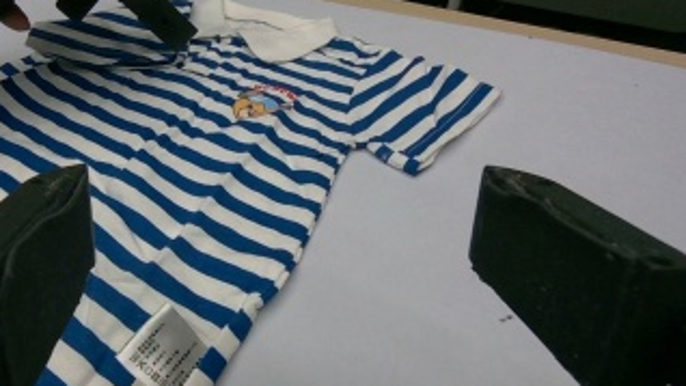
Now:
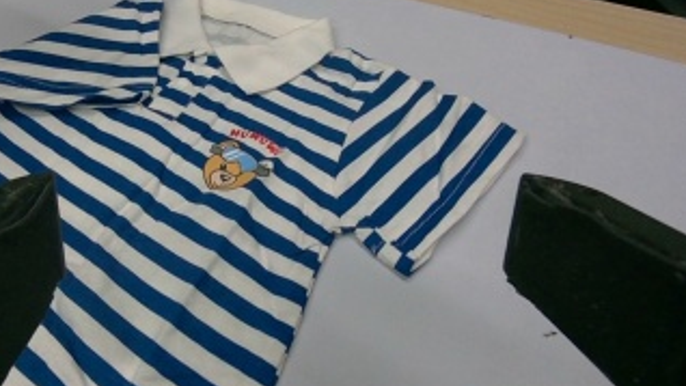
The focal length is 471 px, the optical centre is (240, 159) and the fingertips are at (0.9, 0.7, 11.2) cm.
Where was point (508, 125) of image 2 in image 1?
[486, 83]
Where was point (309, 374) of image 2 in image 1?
[336, 236]
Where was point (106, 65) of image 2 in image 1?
[144, 40]
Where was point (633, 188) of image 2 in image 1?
[593, 125]
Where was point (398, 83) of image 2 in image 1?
[393, 59]
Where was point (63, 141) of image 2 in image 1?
[105, 89]
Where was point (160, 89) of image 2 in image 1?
[191, 58]
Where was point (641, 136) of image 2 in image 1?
[595, 95]
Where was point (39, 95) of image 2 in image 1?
[86, 56]
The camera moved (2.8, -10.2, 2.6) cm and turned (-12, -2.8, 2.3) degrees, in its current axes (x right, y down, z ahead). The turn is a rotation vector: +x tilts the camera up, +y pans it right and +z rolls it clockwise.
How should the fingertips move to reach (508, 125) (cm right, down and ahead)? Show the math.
Match in image 1: (486, 83)
Lens distortion: small
Corrected for the turn = (486, 83) rotated by (12, 2.8, -2.3) degrees = (527, -39)
Shift in y = -39 − 125 = -164 px
Pixels from centre = -39 − 159 = -198 px
Depth = (focal length × move down − pixels from centre × move ahead) / shift = (471 × (-10.2) − (-198) × 2.6) / (-164) = (-4804.2 − (-514.8)) / (-164) = -4289.4 / (-164) = 26.2 cm
Right of the camera ≈ 15.1 cm
Down from the camera ≈ -1.9 cm
Offset = (right, down, depth) − fingertips = (15.1, -1.9, 26.2) − (0.9, 0.7, 11.2) = (14.2, -2.6, 15.0) cm
Between the fingers? no
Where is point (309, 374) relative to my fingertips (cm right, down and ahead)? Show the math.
Match in image 1: (336, 236)
Lens distortion: small
Corrected for the turn = (336, 236) rotated by (12, 2.8, -2.3) degrees = (360, 133)
Shift in y = 133 − 374 = -241 px
Pixels from centre = 133 − 159 = -26 px
Depth = (focal length × move down − pixels from centre × move ahead) / shift = (471 × (-10.2) − (-26) × 2.6) / (-241) = (-4804.2 − (-67.6)) / (-241) = -4736.6 / (-241) = 19.7 cm
Right of the camera = (x − centre x) × depth / focal length = (309 − 240) × 19.7 / 471 = 2.9 cm
Down from the camera = (y − centre y) × depth / focal length = (374 − 159) × 19.7 / 471 = 9.0 cm
Offset = (right, down, depth) − fingertips = (2.9, 9.0, 19.7) − (0.9, 0.7, 11.2) = (2.0, 8.3, 8.5) cm
Between the fingers? no
